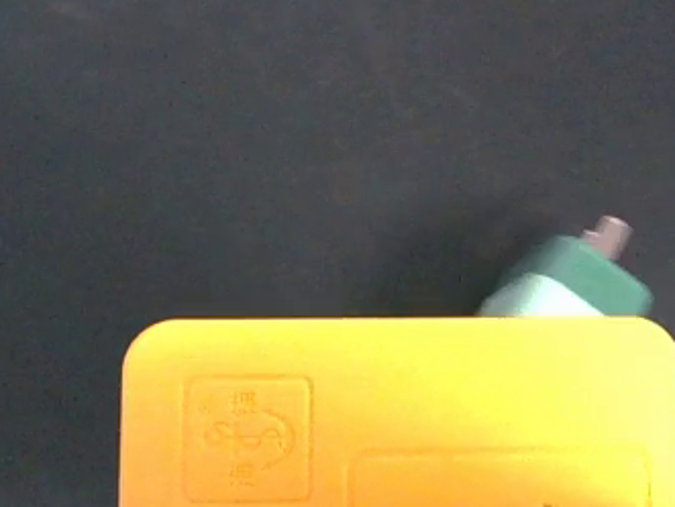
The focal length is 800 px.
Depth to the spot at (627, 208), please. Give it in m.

about 0.226 m

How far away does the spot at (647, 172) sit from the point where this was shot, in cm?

about 23.0 cm

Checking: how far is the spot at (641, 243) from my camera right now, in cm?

about 22.4 cm

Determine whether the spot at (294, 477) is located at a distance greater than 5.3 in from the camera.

no

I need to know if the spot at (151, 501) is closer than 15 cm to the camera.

yes

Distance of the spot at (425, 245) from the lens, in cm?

about 21.4 cm

